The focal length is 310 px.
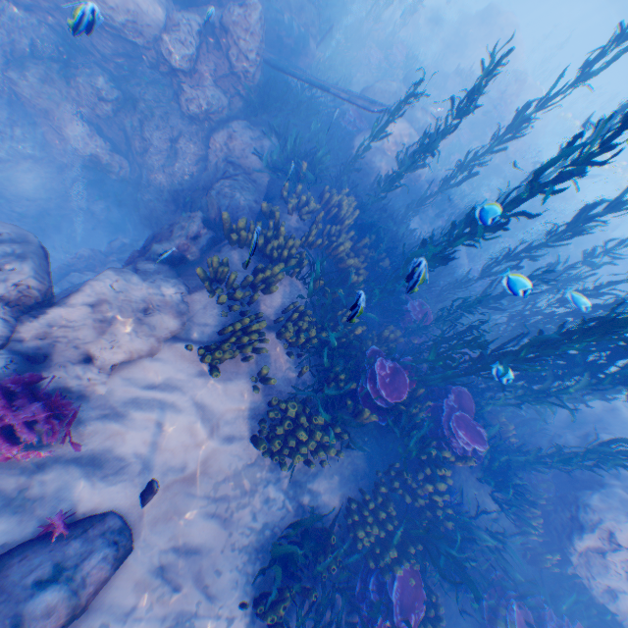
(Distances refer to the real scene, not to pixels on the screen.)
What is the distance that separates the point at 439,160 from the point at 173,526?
66.5 ft

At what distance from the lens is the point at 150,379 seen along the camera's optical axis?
18.3 ft

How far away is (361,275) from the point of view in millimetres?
8680

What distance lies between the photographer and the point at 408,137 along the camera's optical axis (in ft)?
41.9

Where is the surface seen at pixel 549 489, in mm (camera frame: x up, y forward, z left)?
(-5173, 9273, -6970)

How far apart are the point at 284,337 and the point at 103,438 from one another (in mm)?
3606

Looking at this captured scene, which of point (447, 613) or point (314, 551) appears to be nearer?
point (314, 551)

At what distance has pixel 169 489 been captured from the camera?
5281mm

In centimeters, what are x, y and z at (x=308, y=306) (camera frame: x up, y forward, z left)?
(18, 787, 14)

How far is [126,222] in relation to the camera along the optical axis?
1495 centimetres

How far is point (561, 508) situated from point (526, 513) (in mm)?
922

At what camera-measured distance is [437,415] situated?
25.9 ft

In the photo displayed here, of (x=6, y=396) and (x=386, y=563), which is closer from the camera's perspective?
(x=6, y=396)

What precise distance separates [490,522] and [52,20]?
62.3 ft

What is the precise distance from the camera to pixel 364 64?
18.9m

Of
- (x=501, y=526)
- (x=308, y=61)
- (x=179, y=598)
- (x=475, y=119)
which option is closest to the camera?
(x=179, y=598)

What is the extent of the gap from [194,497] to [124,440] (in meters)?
1.58

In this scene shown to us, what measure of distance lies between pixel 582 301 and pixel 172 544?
9975mm

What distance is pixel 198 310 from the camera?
20.9 feet

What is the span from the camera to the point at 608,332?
4.99 metres

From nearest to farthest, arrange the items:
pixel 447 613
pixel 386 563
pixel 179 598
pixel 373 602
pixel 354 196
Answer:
pixel 179 598
pixel 373 602
pixel 386 563
pixel 447 613
pixel 354 196

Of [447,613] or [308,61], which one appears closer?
[447,613]

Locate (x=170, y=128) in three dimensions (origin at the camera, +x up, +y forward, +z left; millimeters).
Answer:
(6218, 10500, 4807)
